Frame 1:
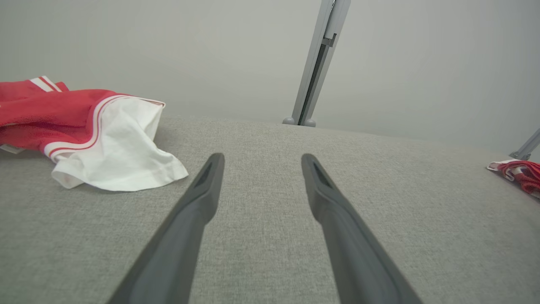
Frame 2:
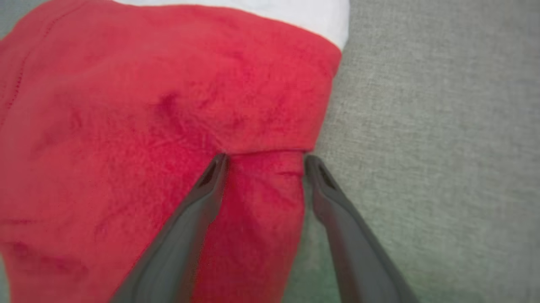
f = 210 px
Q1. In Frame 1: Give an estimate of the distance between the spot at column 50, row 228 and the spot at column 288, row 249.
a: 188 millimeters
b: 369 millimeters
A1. a: 188 millimeters

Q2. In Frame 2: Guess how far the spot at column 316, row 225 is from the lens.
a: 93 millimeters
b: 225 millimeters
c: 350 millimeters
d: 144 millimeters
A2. a: 93 millimeters

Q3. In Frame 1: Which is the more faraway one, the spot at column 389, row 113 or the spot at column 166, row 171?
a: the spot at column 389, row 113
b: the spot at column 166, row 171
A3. a: the spot at column 389, row 113

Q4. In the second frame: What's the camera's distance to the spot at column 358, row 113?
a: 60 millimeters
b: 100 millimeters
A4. b: 100 millimeters

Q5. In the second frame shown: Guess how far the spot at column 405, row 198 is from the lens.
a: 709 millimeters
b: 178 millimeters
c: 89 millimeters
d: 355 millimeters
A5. c: 89 millimeters

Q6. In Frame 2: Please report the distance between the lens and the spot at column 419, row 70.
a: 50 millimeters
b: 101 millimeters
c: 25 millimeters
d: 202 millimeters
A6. b: 101 millimeters

